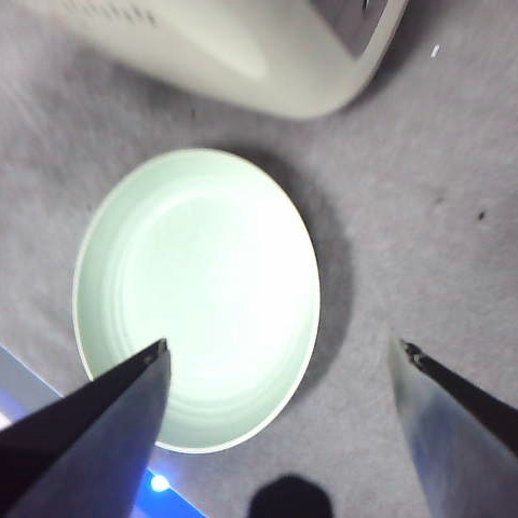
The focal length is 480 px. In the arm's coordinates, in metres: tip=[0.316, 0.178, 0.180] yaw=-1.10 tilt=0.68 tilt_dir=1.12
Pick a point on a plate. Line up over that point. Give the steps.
Plate: at (200, 291)
Where the gripper would land: (405, 343)
Error right in the image ≈ -0.144 m
Error up in the image ≈ 0.033 m
Image right, in the arm's axes = (cos(yaw), sin(yaw)) = (cos(-1.10), sin(-1.10)) = (0.454, -0.891)
Image up, in the arm's axes = (-sin(yaw), cos(yaw)) = (0.891, 0.454)
Move = error right × image right + error up × image up = -0.144 × (0.454, -0.891) + 0.033 × (0.891, 0.454) = (-0.036, 0.143) m
Goal = tip + move = (0.316, 0.178) + (-0.036, 0.143) = (0.280, 0.321) m
Distance to move = √((-0.036)² + 0.143²) = 0.147 m
Already lined up (within 0.02 m)? 0.147 ≥ 0.02, so no
